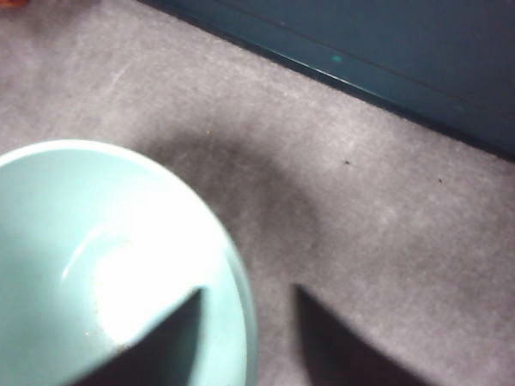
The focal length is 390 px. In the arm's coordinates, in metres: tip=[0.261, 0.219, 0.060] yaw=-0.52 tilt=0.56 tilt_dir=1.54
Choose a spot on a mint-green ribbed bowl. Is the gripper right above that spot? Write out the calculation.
Mint-green ribbed bowl: at (51, 258)
Spot straight below the gripper: (250, 297)
Error right in the image ≈ -0.090 m
Error up in the image ≈ 0.011 m
Image right, in the arm's axes = (cos(yaw), sin(yaw)) = (cos(-0.52), sin(-0.52)) = (0.868, -0.497)
Image up, in the arm's axes = (-sin(yaw), cos(yaw)) = (0.497, 0.868)
Move = error right * image right + error up * image up = -0.090 * (0.868, -0.497) + 0.011 * (0.497, 0.868) = (-0.073, 0.054) m
New position = tip + move = (0.261, 0.219) + (-0.073, 0.054) = (0.188, 0.273) m
Length of the move = sqrt((-0.073)^2 + 0.054^2) = 0.091 m
Lined up (within 0.02 m)? 0.091 >= 0.02, so no
